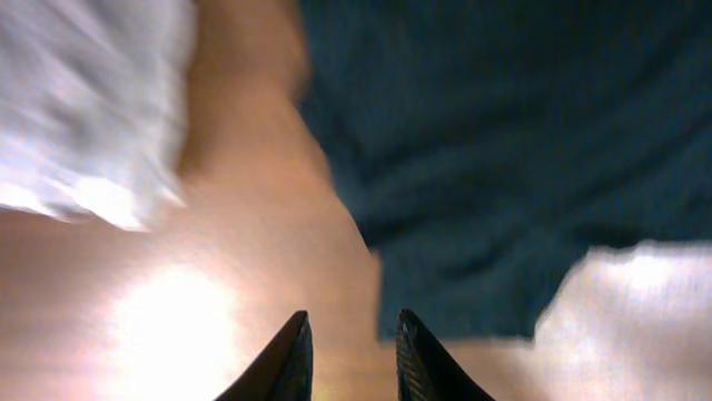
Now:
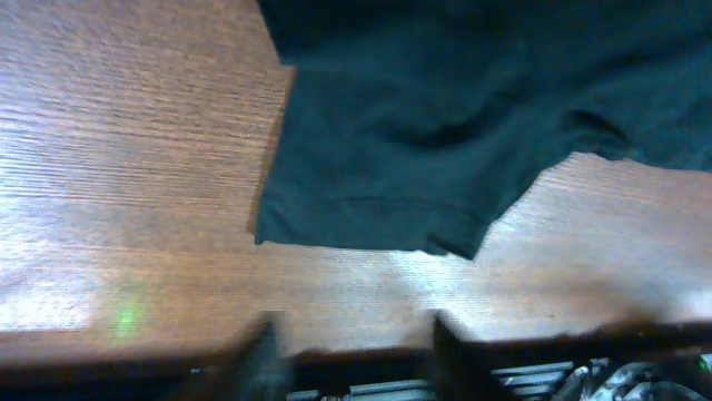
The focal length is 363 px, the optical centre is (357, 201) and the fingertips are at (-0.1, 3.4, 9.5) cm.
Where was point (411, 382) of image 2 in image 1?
out of view
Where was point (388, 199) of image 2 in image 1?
[453, 307]
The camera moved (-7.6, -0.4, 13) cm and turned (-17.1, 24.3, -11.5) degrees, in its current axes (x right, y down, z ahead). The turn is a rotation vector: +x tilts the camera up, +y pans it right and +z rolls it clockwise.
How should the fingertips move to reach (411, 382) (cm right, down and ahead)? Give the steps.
In image 1: out of view, so can't triangulate
Depth by eye ≈ 25.6 cm
Right of the camera = (x - centre x) * depth / focal length = (411 - 357) * 25.6 / 363 = 3.8 cm
Down from the camera = (y - centre y) * depth / focal length = (382 - 201) * 25.6 / 363 = 12.8 cm
Offset = (right, down, depth) - fingertips = (3.8, 12.8, 25.6) - (-0.1, 3.4, 9.5) = (3.9, 9.4, 16.1) cm
Between the fingers? no
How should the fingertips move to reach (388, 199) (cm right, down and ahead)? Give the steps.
In image 1: (453, 307)
Lens distortion: small
Corrected for the turn = (453, 307) rotated by (17.1, -24.3, 11.5) degrees = (284, 195)
Parallax in x = 284 - 388 = -104 px
Pixels from centre = 284 - 357 = -73 px
Depth = (focal length * move right - pixels from centre * move ahead) / parallax = (363 * (-7.6) - (-73) * 13) / (-104) = (-2758.8 - (-949)) / (-104) = -1809.8 / (-104) = 17.4 cm
Right of the camera = (x - centre x) * depth / focal length = (388 - 357) * 17.4 / 363 = 1.5 cm
Down from the camera = (y - centre y) * depth / focal length = (199 - 201) * 17.4 / 363 = -0.1 cm
Offset = (right, down, depth) - fingertips = (1.5, -0.1, 17.4) - (-0.1, 3.4, 9.5) = (1.6, -3.5, 7.9) cm
Between the fingers? no
